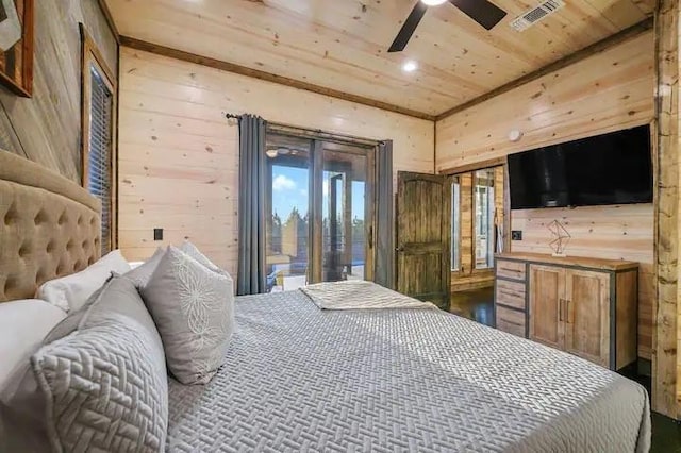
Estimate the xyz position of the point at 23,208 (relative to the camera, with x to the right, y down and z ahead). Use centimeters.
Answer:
(-113, -6, 110)

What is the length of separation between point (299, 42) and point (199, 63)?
43.4 inches

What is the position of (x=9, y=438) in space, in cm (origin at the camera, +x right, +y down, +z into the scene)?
(-52, 33, 48)

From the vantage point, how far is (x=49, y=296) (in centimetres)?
108

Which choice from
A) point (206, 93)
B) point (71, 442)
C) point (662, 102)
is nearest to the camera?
point (71, 442)

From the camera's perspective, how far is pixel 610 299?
2.44 metres

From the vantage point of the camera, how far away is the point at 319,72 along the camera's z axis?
3.48m

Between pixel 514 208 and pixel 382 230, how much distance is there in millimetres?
1578

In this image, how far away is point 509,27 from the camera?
2.64m

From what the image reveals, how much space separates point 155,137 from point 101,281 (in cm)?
213

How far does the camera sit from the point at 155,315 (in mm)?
1000

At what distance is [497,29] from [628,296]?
2516mm

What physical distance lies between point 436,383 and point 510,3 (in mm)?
2780

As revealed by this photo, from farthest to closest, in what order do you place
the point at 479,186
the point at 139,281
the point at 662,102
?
the point at 479,186, the point at 662,102, the point at 139,281

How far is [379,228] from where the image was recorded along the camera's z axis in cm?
417

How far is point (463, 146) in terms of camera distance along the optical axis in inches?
170

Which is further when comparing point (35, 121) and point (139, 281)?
point (35, 121)

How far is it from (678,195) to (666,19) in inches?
44.8

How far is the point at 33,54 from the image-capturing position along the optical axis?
131cm

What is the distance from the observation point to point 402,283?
4.27 metres

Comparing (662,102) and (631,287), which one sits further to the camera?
(631,287)

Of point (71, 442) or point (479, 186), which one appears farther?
point (479, 186)

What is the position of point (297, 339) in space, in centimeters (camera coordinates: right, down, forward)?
(-20, 51, 140)
